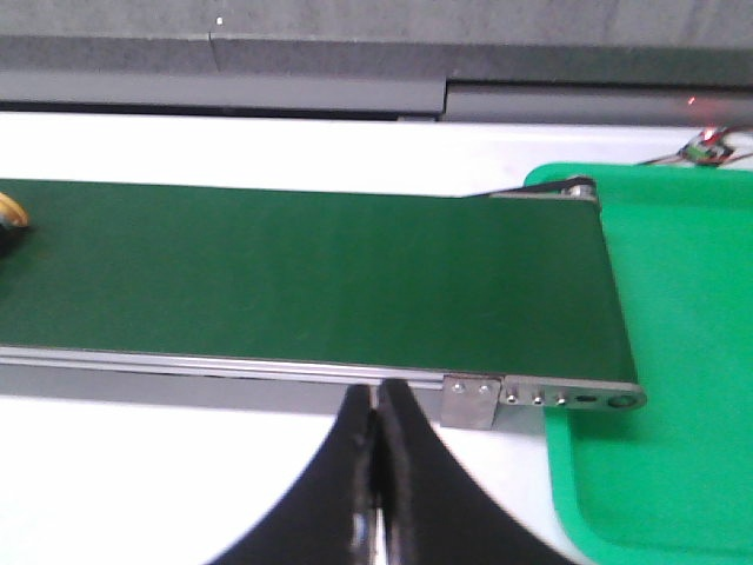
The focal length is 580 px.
[request] What's the forward offset of the green tray at x=670, y=353 from the fingertips along the tool axis?
1. 40 cm
2. 19 cm
3. 27 cm
[reply] 3. 27 cm
[request] left/right distance from the fingertips to the green tray at x=670, y=353
1. 21 cm to the left
2. 21 cm to the right
[reply] 2. 21 cm to the right
